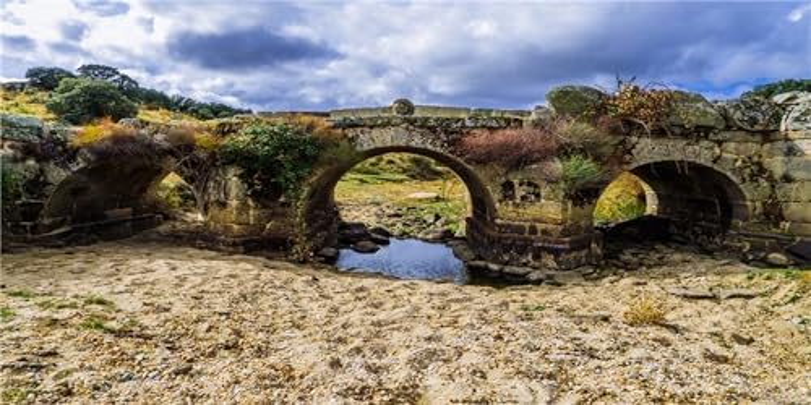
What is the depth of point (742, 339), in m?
7.14
